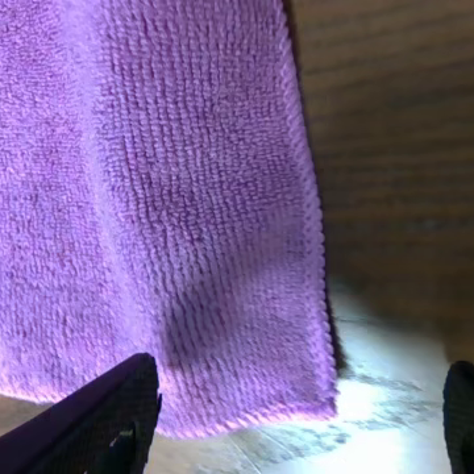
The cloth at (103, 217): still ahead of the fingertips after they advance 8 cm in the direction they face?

Nope.

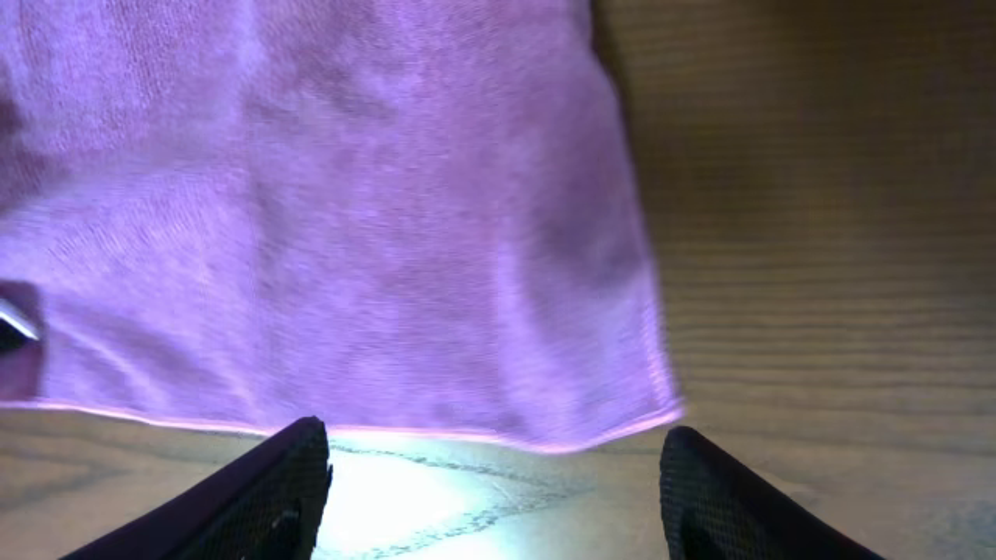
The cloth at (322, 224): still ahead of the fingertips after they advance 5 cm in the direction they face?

Yep.

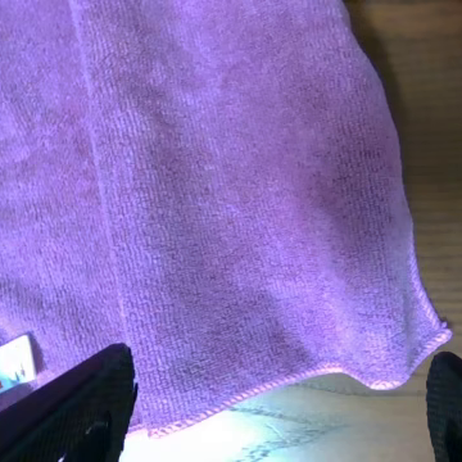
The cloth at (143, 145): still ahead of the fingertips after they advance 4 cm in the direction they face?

Yep.

